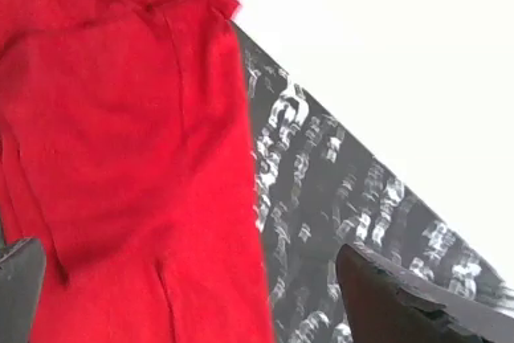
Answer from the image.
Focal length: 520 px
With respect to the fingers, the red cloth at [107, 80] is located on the left.
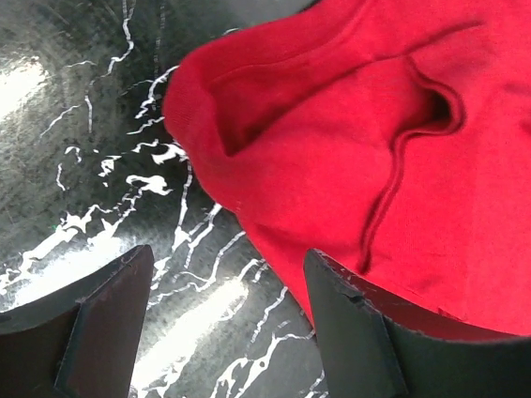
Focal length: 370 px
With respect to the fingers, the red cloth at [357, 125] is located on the right.
